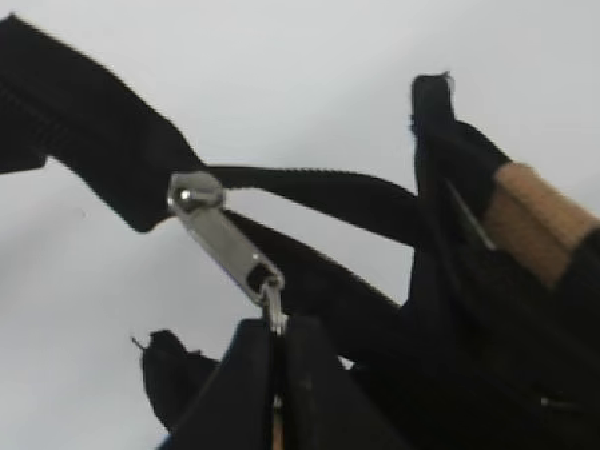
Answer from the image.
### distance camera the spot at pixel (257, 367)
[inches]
3.8

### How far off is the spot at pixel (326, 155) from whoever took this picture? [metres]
0.391

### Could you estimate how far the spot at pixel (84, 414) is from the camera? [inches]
13.6

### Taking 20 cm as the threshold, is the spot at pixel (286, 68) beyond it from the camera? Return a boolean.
True

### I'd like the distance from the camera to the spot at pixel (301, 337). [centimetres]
10.8

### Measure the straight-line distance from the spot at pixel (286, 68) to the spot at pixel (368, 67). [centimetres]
5.6

